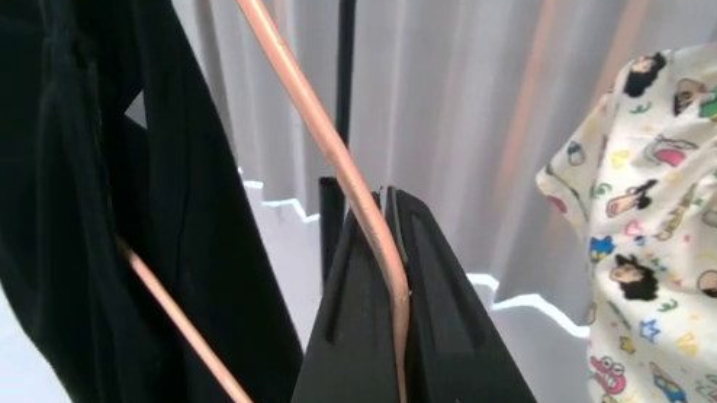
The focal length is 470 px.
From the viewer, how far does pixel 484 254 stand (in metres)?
1.406

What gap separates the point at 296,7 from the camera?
1.277 meters

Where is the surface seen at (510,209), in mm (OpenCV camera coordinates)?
(403, 22, 1269)

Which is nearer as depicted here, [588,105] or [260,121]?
[588,105]

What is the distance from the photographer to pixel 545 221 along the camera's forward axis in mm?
1229

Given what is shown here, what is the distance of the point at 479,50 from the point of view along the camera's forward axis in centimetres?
108.5

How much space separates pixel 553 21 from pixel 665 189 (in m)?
0.597

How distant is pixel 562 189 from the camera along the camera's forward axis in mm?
714

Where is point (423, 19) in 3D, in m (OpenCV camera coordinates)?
(0.149, -0.423, 1.115)

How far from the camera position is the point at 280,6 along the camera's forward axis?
1.297 metres

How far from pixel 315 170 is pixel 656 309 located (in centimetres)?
119.9

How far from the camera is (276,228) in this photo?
171.4cm

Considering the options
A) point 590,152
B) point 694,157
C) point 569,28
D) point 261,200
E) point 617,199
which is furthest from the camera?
point 261,200

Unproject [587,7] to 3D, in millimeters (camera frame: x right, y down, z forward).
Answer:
(444, -377, 937)

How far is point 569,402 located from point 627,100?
957 millimetres

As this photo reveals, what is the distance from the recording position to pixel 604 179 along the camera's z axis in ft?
1.899

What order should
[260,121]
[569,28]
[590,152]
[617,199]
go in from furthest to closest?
1. [260,121]
2. [569,28]
3. [590,152]
4. [617,199]

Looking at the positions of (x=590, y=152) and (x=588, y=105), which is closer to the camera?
(x=590, y=152)

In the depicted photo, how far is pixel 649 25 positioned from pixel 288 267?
116.5 cm

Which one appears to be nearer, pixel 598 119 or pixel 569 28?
pixel 598 119

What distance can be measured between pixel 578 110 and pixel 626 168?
54.2 centimetres

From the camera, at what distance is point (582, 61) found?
990 mm

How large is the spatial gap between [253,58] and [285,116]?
0.658ft
